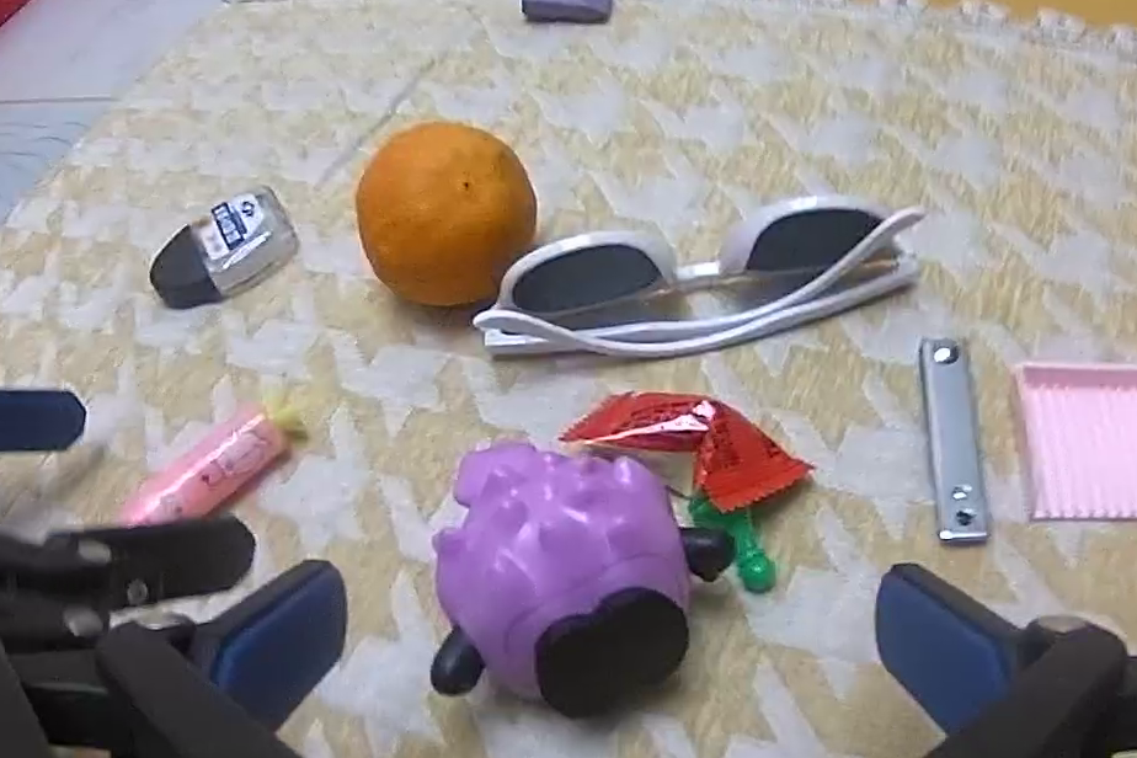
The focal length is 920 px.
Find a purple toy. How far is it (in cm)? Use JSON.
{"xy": [555, 578], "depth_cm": 17.1}
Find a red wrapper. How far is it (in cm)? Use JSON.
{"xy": [698, 436], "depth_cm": 21.5}
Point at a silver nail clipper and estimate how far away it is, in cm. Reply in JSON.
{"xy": [951, 436], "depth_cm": 22.2}
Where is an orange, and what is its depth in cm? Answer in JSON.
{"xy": [444, 227], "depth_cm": 24.5}
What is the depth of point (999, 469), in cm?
22.0
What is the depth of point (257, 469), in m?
0.243
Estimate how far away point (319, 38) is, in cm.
40.7
